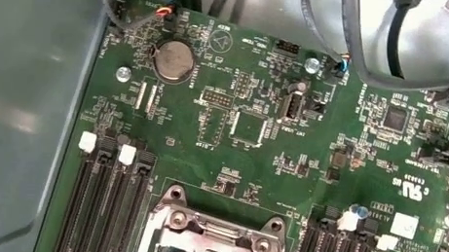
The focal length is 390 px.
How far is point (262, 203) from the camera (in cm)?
20.6
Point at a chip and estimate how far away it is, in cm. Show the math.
Location: (394, 121)
Endpoints: (392, 130), (399, 107)
Size in the image = √((399 − 392)² + (130 − 107)²) = 24 px
True size ≈ 1.3 cm
Distance from the camera = focal length × true size / size in the image = 390 × 1.3 / 24 = 21.1 cm
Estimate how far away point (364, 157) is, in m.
0.206
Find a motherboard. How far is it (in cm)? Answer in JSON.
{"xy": [241, 179], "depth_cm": 20.6}
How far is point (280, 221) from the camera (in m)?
0.205
